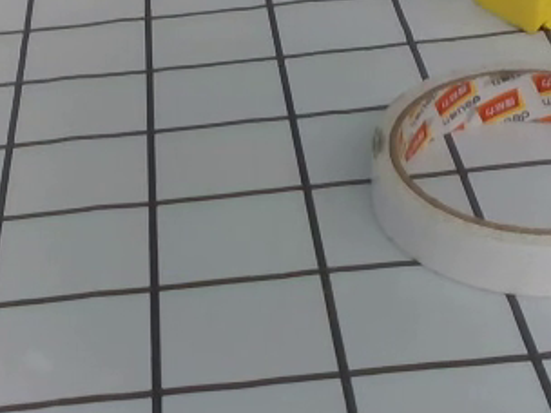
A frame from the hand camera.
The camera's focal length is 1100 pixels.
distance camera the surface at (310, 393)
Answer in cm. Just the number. 28.1
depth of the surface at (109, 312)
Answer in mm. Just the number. 308
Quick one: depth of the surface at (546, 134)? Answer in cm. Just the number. 36.6
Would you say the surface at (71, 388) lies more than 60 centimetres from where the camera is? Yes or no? no
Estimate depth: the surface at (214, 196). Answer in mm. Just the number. 350
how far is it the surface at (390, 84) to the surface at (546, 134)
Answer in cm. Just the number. 6.0
